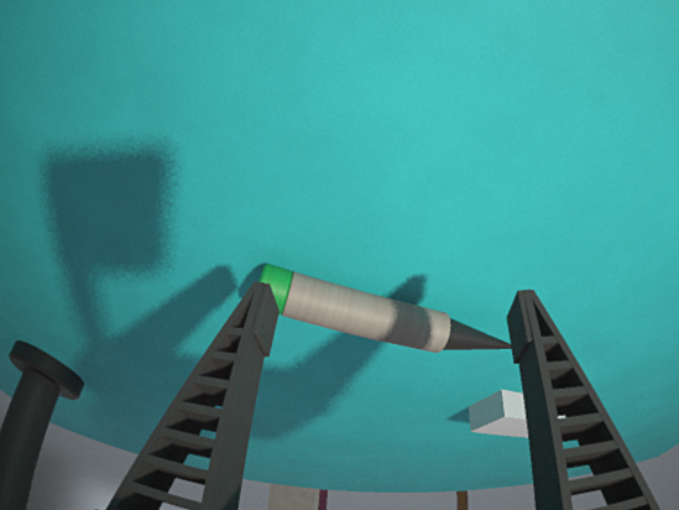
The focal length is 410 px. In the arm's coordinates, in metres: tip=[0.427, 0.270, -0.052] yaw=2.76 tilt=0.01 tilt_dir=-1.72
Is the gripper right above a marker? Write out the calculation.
Marker: pixel (371, 315)
Where the gripper would land: (395, 219)
Offset right in the image ≈ -0.008 m
Offset up in the image ≈ -0.039 m
Image right, in the arm's axes = (cos(yaw), sin(yaw)) = (cos(2.76), sin(2.76)) = (-0.928, 0.372)
Image up, in the arm's axes = (-sin(yaw), cos(yaw)) = (-0.372, -0.928)
Move = offset right × image right + offset up × image up = -0.008 × (-0.928, 0.372) + (-0.039) × (-0.372, -0.928) = (0.022, 0.033) m
New position = tip + move = (0.427, 0.270) + (0.022, 0.033) = (0.449, 0.303) m
Length of the move = √(0.022² + 0.033²) = 0.040 m
Lined up (within 0.02 m)? 0.040 ≥ 0.02, so no
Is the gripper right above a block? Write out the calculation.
Block: pixel (500, 415)
Where the gripper would land: (395, 219)
Offset right in the image ≈ 0.068 m
Offset up in the image ≈ -0.154 m
Image right, in the arm's axes = (cos(yaw), sin(yaw)) = (cos(2.76), sin(2.76)) = (-0.928, 0.372)
Image up, in the arm's axes = (-sin(yaw), cos(yaw)) = (-0.372, -0.928)
Move = offset right × image right + offset up × image up = 0.068 × (-0.928, 0.372) + (-0.154) × (-0.372, -0.928) = (-0.006, 0.168) m
New position = tip + move = (0.427, 0.270) + (-0.006, 0.168) = (0.421, 0.438) m
Length of the move = √((-0.006)² + 0.168²) = 0.168 m
Lined up (within 0.02 m)? 0.168 ≥ 0.02, so no
